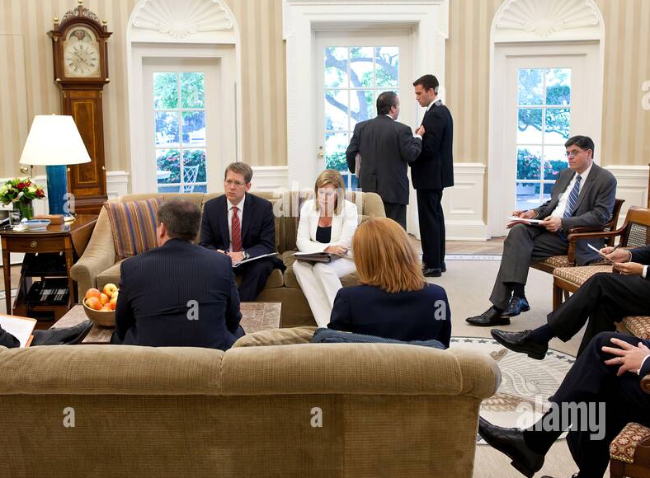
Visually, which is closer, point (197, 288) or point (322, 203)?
point (197, 288)

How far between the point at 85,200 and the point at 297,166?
86.7 inches

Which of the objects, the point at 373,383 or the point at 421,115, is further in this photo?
the point at 421,115

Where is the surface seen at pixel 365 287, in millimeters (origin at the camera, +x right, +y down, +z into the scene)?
(151, 183, 3001)

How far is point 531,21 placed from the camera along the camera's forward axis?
8.26 meters

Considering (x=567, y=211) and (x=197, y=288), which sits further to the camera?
(x=567, y=211)

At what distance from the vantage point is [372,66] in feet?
28.1

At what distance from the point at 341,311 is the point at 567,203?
3.15m

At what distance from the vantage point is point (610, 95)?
26.6ft

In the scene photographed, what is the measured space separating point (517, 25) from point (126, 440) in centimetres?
719

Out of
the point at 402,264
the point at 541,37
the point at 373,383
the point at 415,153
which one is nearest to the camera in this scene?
the point at 373,383

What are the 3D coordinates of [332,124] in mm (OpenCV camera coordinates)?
(85, -1244, 8647)

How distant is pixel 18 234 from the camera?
17.5 feet

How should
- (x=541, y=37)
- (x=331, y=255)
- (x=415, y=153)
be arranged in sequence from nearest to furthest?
(x=331, y=255), (x=415, y=153), (x=541, y=37)

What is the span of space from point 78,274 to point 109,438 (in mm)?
2861

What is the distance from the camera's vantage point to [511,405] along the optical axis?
3.91m

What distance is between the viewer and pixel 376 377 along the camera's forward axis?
2.07m

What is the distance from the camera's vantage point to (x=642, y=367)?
256cm

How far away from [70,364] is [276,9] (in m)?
6.63

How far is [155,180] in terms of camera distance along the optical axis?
27.4 ft

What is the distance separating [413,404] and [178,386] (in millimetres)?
626

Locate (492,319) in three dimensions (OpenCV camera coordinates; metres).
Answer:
(1.14, 0.55, 5.40)

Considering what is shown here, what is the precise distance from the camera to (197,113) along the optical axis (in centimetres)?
842
